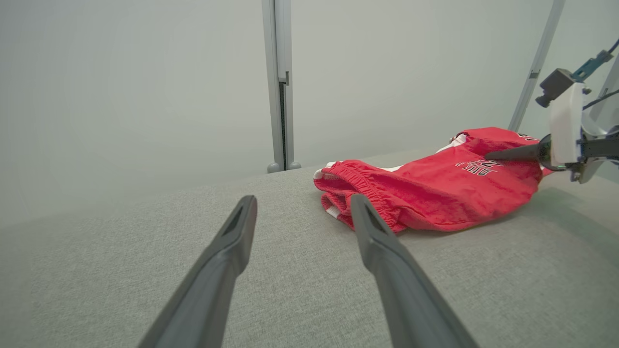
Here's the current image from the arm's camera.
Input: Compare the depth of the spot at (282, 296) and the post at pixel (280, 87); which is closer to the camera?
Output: The spot at (282, 296).
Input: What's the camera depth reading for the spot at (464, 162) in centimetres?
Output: 34.8 centimetres.
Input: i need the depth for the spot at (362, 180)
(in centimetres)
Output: 27.6 centimetres.
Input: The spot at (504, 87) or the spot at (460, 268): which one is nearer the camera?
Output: The spot at (460, 268).
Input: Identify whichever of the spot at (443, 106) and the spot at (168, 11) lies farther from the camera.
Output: The spot at (443, 106).
